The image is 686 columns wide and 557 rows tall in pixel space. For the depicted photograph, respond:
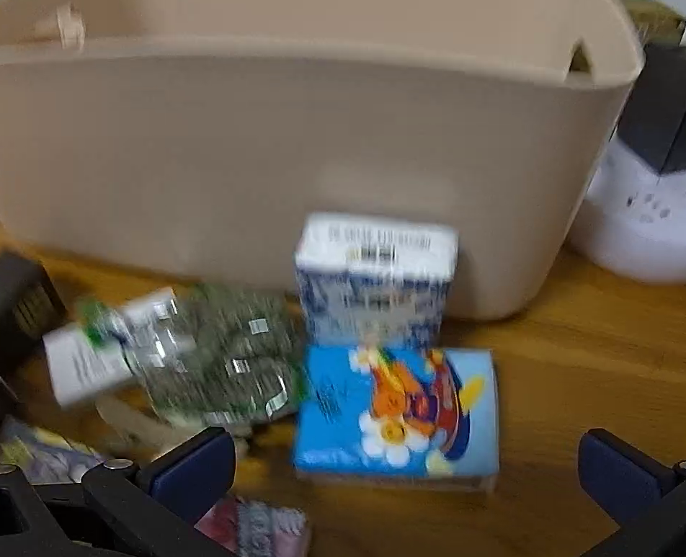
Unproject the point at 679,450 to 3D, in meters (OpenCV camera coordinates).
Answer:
(0.136, 0.070, 0.180)

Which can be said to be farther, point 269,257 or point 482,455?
point 269,257

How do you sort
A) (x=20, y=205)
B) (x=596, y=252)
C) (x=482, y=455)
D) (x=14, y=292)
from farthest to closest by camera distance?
(x=596, y=252) > (x=20, y=205) > (x=14, y=292) > (x=482, y=455)

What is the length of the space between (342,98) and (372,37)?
0.212 meters

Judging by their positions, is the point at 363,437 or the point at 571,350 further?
the point at 571,350

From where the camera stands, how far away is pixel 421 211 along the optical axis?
170 millimetres

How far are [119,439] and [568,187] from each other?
7.20 inches

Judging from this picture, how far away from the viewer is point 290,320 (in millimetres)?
191

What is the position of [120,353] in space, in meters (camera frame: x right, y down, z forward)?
(-0.087, 0.027, 0.195)

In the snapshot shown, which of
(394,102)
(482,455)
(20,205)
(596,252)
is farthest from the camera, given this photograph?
(596,252)

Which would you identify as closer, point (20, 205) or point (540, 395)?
point (540, 395)

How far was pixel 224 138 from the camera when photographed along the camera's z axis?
0.527ft

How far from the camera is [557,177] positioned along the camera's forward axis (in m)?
0.155

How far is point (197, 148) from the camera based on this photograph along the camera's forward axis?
16.6cm

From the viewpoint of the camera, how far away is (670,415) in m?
0.191

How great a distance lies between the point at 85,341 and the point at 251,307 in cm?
7.3

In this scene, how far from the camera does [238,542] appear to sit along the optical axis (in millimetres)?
141

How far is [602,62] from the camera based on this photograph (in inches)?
7.69

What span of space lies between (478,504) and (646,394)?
9.2 centimetres

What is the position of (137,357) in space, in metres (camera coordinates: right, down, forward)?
(-0.077, 0.028, 0.190)

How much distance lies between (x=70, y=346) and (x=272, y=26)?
244 millimetres

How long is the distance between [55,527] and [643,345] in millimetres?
235

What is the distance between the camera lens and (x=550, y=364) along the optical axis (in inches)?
8.30
